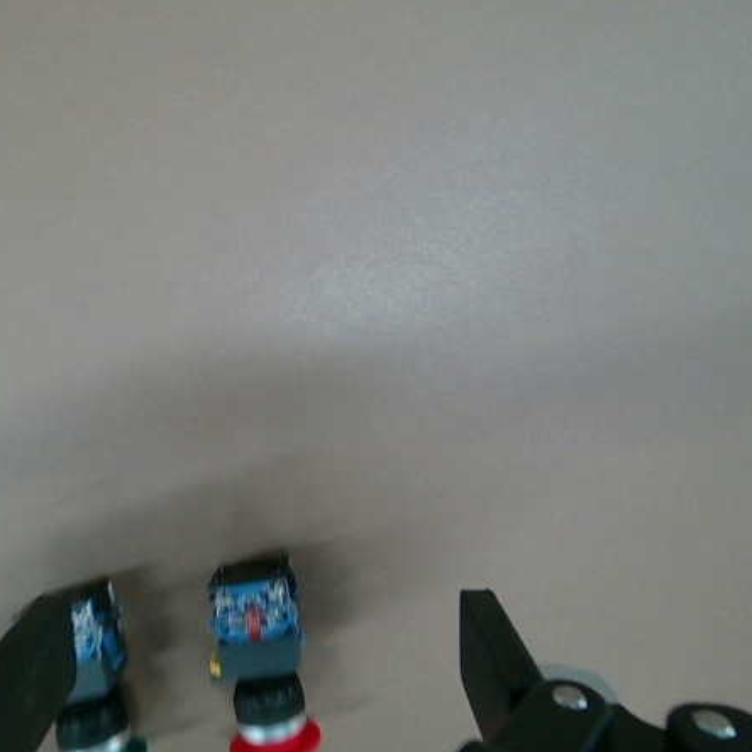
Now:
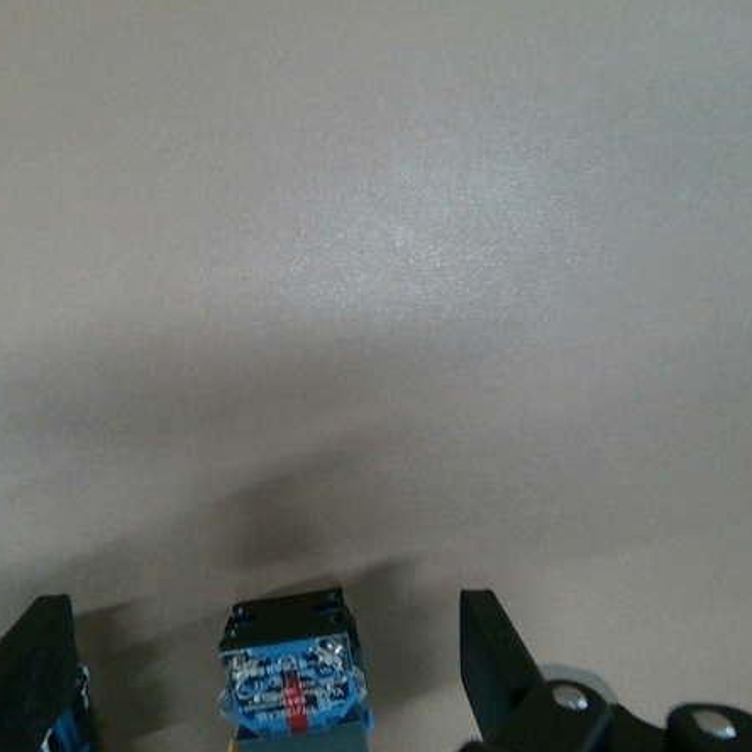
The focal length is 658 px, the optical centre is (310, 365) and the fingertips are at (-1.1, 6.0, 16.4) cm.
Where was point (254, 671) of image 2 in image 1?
[229, 603]
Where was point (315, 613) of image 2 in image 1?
[269, 571]
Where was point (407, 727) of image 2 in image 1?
[330, 647]
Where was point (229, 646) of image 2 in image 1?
[213, 587]
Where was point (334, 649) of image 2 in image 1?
[278, 589]
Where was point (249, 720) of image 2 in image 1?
[225, 634]
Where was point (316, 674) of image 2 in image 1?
[267, 605]
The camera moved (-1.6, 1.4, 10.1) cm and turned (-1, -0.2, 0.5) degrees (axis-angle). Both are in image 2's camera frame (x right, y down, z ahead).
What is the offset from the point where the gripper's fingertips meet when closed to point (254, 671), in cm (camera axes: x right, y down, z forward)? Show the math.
Same point in image 1: (229, 603)
Lens distortion: small
Corrected for the turn = (229, 603) rotated by (1, 0.2, -0.5) degrees = (234, 591)
Disparity in y = 591 - 671 = -80 px
Pixels from centre = 591 - 365 = 226 px
Depth = (focal length * move down - pixels from centre * move ahead) / disparity = (658 * 1.4 - 226 * 10.1) / (-80) = (921.2 - 2282.6) / (-80) = -1361.4 / (-80) = 17.0 cm
Right of the camera = (x - centre x) * depth / focal length = (254 - 310) * 17.0 / 658 = -1.4 cm
Down from the camera = (y - centre y) * depth / focal length = (671 - 365) * 17.0 / 658 = 7.9 cm
Offset = (right, down, depth) - fingertips = (-1.4, 7.9, 17.0) - (-1.1, 6.0, 16.4) = (-0.3, 1.9, 0.6) cm
Between the fingers? no
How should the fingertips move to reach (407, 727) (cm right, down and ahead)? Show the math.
Same point in image 1: (330, 647)
Lens distortion: small
Corrected for the turn = (330, 647) rotated by (1, 0.2, -0.5) degrees = (335, 633)
Disparity in y = 633 - 727 = -94 px
Pixels from centre = 633 - 365 = 268 px
Depth = (focal length * move down - pixels from centre * move ahead) / disparity = (658 * 1.4 - 268 * 10.1) / (-94) = (921.2 - 2706.8) / (-94) = -1785.6 / (-94) = 19.0 cm
Right of the camera = (x - centre x) * depth / focal length = (407 - 310) * 19.0 / 658 = 2.8 cm
Down from the camera = (y - centre y) * depth / focal length = (727 - 365) * 19.0 / 658 = 10.5 cm
Offset = (right, down, depth) - fingertips = (2.8, 10.5, 19.0) - (-1.1, 6.0, 16.4) = (3.9, 4.5, 2.6) cm
Between the fingers? no
